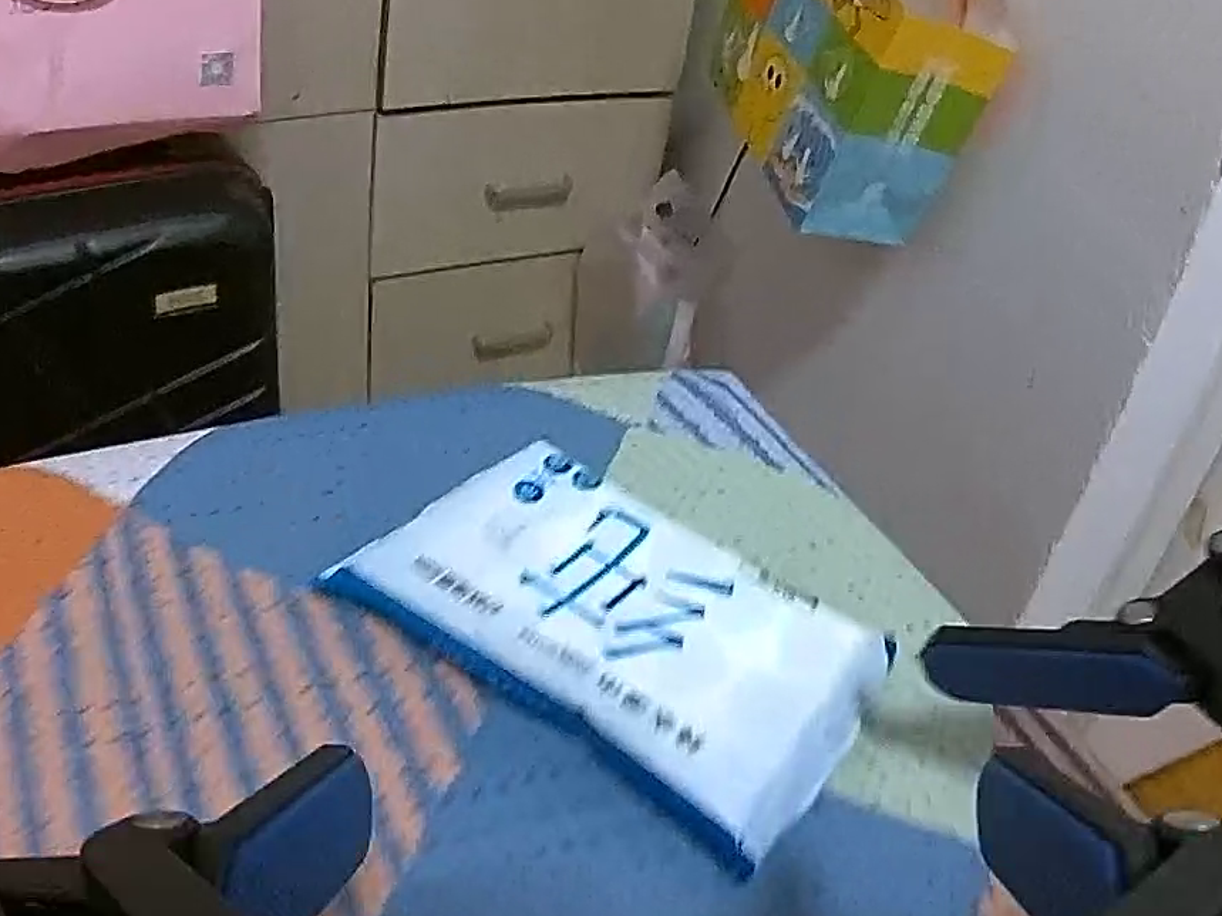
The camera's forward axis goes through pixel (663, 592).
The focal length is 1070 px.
[request] Estimate where the wipes pack is relative to the camera in 3D, returning x, y, z in cm with axes x forward, y right, z down.
[reply] (24.2, 1.3, 4.0)
